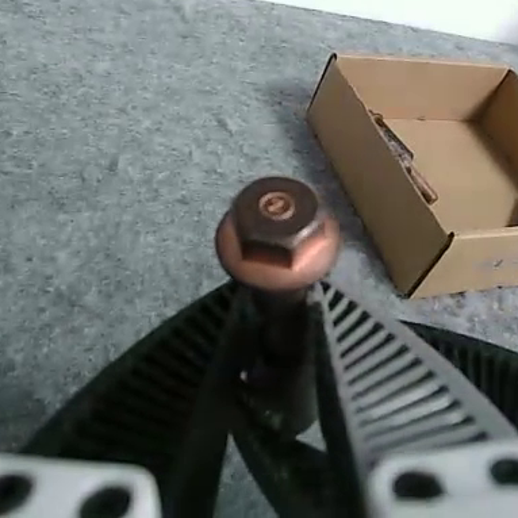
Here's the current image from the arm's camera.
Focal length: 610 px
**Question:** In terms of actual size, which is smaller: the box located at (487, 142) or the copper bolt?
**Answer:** the copper bolt

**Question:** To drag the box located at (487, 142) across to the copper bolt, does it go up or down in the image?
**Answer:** down

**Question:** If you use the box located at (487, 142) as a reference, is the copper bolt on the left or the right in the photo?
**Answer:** left

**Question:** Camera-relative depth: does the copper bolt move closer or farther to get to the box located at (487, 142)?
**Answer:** farther

